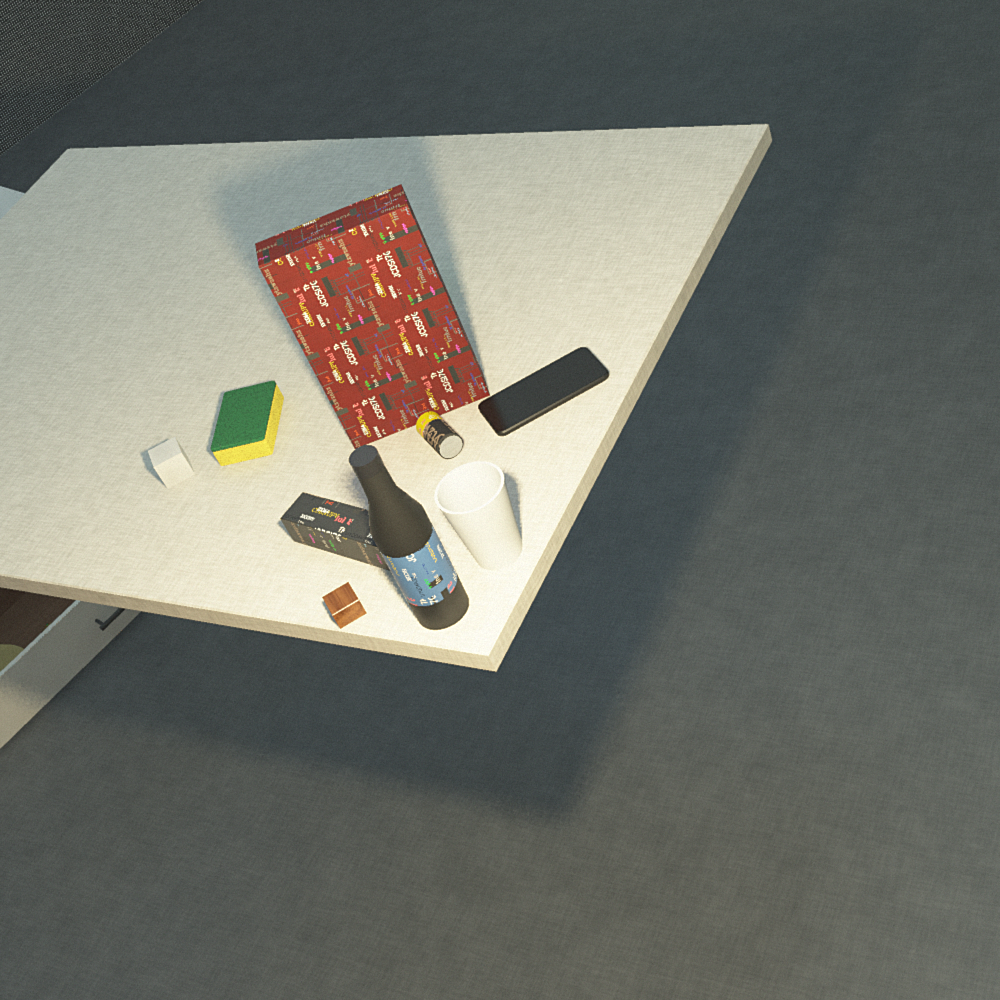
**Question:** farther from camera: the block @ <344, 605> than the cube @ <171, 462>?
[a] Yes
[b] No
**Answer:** [b] No

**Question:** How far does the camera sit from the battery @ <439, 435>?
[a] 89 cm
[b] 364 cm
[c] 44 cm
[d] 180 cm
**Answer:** [d] 180 cm

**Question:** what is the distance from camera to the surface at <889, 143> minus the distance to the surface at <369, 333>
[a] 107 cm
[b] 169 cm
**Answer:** [b] 169 cm

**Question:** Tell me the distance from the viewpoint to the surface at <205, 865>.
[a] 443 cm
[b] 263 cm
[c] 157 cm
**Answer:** [b] 263 cm

